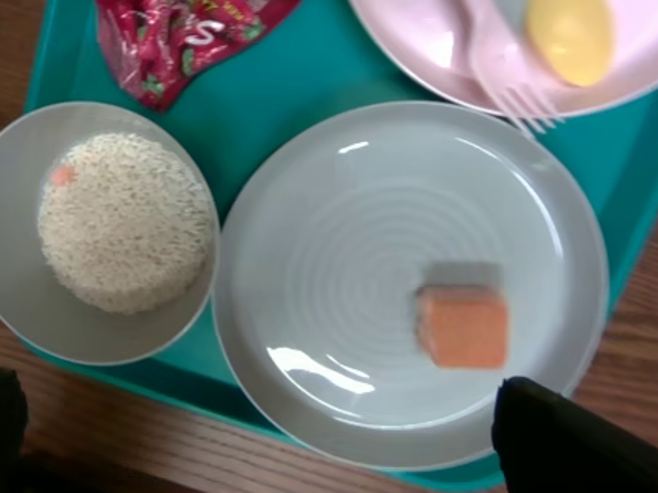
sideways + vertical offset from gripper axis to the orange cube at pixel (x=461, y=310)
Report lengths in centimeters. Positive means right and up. +9.5, -6.8
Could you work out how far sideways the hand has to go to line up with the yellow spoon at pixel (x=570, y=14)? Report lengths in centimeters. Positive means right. +13.7
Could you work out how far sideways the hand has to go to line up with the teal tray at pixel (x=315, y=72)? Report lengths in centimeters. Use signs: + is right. +2.7
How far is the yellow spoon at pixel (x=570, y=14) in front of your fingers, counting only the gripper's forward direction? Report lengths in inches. 6.5
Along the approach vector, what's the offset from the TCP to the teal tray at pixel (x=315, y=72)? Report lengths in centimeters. 17.7
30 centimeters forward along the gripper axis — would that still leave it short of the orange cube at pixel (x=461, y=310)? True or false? False.
